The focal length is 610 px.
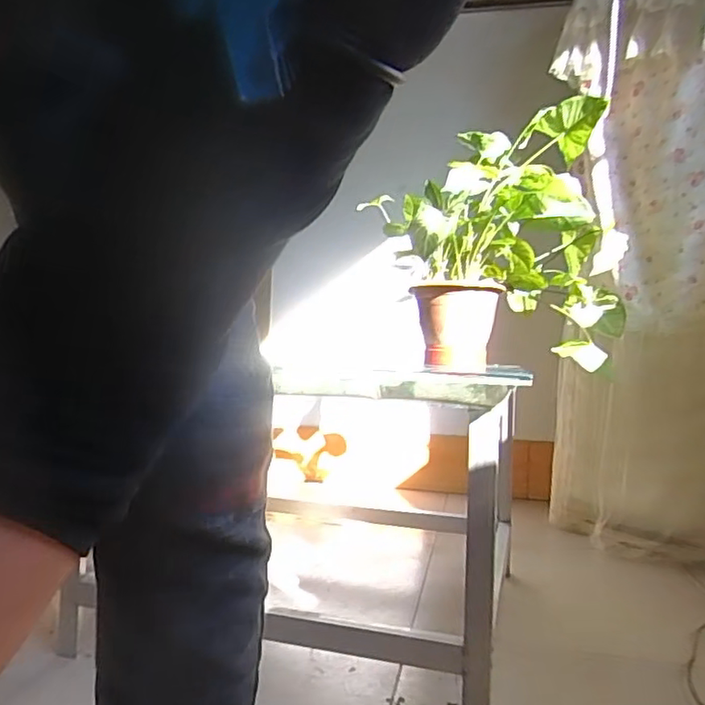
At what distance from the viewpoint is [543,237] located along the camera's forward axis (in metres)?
1.360

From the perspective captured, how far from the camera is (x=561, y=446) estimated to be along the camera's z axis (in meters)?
1.679

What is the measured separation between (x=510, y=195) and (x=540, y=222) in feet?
0.549

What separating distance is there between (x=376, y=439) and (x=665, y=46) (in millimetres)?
1410

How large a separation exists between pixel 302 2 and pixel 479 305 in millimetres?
1082

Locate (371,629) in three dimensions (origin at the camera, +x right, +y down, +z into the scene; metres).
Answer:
(0.025, 0.368, 0.814)

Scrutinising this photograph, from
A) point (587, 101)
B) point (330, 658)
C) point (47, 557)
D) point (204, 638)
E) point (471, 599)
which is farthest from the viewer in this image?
point (587, 101)

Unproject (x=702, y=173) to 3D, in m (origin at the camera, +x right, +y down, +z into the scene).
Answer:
(0.814, -0.417, 1.428)

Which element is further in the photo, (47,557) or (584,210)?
(584,210)

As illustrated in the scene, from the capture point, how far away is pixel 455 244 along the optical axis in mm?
1227

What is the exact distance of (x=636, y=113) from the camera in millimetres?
1566

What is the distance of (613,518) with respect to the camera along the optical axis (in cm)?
152.5

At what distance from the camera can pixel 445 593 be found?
4.160 ft

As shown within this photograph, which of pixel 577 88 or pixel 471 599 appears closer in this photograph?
pixel 471 599

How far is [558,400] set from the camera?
68.06 inches

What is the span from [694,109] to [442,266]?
30.95 inches

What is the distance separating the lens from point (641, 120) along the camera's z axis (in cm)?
155.4

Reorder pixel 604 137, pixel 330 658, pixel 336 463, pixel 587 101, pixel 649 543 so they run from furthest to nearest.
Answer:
pixel 336 463, pixel 604 137, pixel 649 543, pixel 587 101, pixel 330 658

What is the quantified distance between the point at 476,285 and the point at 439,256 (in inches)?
3.79

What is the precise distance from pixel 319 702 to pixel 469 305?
0.741m

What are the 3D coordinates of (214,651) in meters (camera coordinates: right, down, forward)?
(-0.090, 0.195, 0.400)

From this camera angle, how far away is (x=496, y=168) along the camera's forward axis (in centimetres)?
120.7

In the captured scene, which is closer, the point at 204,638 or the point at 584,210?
the point at 204,638
